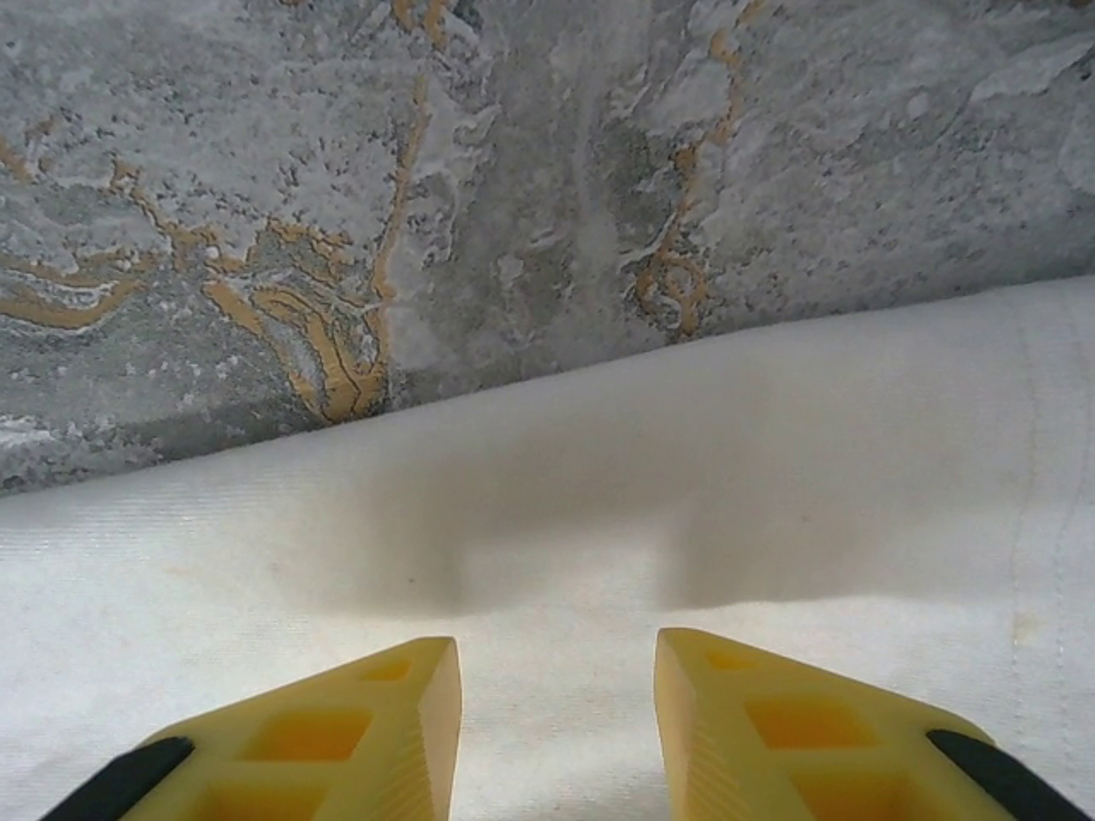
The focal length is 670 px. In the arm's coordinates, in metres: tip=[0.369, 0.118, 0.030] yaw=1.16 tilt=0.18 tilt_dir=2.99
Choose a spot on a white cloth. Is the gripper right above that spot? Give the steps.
White cloth: pixel (852, 495)
Where the gripper would land: (558, 641)
Offset right in the picture ≈ 0.038 m
Offset up in the picture ≈ 0.024 m
Picture right, in the arm's axes = (cos(yaw), sin(yaw)) = (cos(1.16), sin(1.16)) = (0.399, 0.917)
Picture up, in the arm's axes = (-sin(yaw), cos(yaw)) = (-0.917, 0.399)
Move = offset right × picture right + offset up × picture up = 0.038 × (0.399, 0.917) + 0.024 × (-0.917, 0.399) = (-0.007, 0.044) m
Target = tip + move = (0.369, 0.118) + (-0.007, 0.044) = (0.362, 0.162) m
Distance to move = √((-0.007)² + 0.044²) = 0.045 m
Lined up (within 0.02 m)? 0.045 ≥ 0.02, so no
